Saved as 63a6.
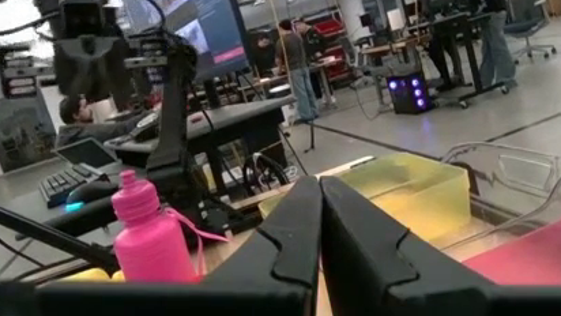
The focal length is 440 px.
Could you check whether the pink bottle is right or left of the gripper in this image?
left
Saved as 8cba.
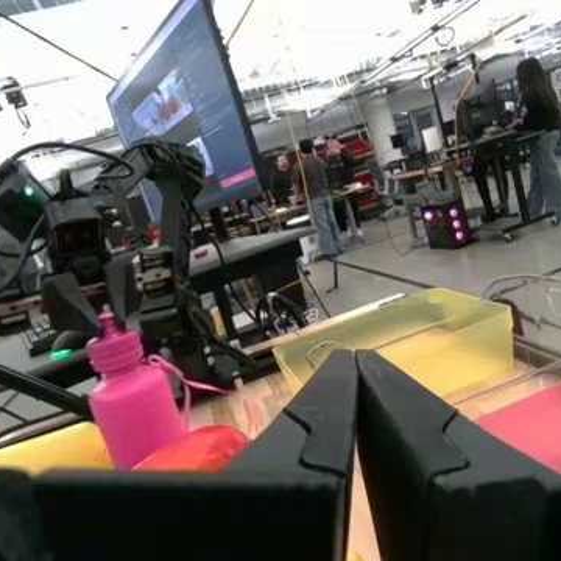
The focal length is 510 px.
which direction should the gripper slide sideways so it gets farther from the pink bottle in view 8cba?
right
